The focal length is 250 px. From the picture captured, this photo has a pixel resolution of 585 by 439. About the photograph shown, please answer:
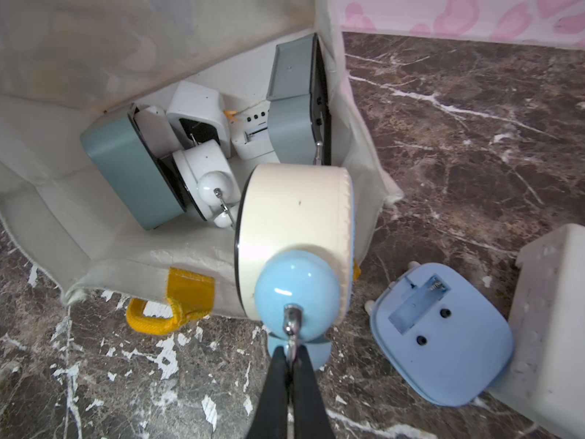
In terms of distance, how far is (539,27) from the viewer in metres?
0.373

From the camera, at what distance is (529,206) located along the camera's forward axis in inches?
10.69

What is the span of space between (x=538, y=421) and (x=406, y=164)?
243mm

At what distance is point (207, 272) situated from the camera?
215 millimetres

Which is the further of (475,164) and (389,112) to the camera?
(389,112)

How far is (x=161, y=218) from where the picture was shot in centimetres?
24.0

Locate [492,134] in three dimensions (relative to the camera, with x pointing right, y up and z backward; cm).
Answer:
(24.9, 9.8, -31.2)

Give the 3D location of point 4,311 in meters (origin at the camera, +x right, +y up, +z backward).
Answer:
(-0.376, -0.113, -0.312)

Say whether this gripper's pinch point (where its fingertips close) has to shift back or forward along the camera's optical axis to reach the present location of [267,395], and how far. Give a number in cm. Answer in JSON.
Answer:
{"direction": "back", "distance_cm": 2.5}

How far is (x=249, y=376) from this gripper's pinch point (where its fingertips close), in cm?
18.2

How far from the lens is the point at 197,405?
24.1 cm

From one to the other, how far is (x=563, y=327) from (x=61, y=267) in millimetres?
327

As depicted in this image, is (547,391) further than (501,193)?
No

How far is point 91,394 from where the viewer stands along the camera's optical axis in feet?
0.847

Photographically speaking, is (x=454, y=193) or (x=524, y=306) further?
(x=454, y=193)

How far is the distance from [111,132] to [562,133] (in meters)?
0.482

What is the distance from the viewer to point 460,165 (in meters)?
0.302

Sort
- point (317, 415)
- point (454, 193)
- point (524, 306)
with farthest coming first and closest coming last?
point (454, 193), point (524, 306), point (317, 415)

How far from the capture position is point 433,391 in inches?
7.44

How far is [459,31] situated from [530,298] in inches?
16.24

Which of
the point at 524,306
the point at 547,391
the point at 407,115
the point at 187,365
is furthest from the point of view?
the point at 407,115

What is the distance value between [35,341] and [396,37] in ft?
2.129

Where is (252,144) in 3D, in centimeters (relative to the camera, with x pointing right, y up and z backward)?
(-5.2, 9.0, -31.8)

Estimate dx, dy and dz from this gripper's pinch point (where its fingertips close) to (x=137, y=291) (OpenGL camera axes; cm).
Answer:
(-10.5, 0.5, -7.1)

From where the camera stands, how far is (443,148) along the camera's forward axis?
0.315 meters

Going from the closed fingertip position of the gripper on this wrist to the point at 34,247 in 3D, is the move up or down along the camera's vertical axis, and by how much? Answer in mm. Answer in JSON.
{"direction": "up", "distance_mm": 36}

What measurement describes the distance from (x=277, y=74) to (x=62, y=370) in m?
0.385
